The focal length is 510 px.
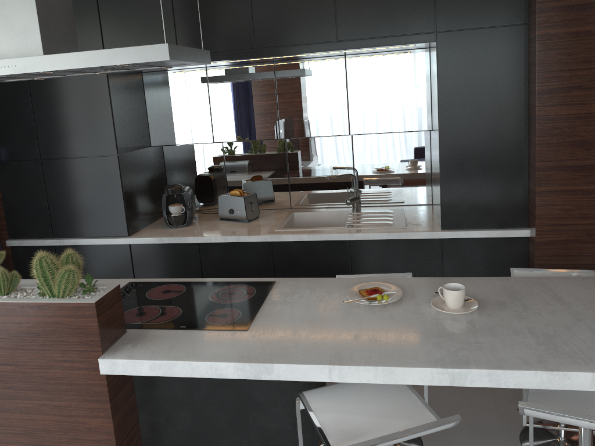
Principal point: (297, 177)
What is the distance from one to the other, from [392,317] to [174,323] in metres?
0.87

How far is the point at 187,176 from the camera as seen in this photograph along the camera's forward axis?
13.3 ft

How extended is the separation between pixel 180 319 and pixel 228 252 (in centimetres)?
126

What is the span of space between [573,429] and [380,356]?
1006 millimetres

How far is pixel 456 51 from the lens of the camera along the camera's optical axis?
2.90 metres

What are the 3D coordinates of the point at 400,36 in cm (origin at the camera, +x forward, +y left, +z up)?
(294, -59, 81)

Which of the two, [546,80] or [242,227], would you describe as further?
[242,227]

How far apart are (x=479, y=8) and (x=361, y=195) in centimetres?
155

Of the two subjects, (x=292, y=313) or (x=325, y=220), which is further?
(x=325, y=220)

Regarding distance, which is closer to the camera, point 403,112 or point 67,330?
point 67,330

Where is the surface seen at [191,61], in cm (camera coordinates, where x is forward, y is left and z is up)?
(207, 43, 47)

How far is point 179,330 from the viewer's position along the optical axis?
2027 mm

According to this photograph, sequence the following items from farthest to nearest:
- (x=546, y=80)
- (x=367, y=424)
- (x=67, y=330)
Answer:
(x=546, y=80) > (x=67, y=330) > (x=367, y=424)

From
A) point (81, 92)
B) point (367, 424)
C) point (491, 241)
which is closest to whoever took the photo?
point (367, 424)

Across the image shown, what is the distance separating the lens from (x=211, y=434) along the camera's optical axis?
6.76 ft

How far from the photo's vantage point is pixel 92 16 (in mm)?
3247

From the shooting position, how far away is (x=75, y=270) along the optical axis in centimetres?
190

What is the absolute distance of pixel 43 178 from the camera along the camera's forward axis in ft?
11.5

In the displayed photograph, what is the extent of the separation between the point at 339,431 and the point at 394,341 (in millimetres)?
390

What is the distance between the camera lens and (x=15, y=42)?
6.79 feet

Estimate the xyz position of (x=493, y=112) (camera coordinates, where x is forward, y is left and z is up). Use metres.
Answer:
(2.92, -1.11, 0.37)

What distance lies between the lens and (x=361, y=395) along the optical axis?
1.72 m

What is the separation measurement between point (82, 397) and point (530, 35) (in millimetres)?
2759
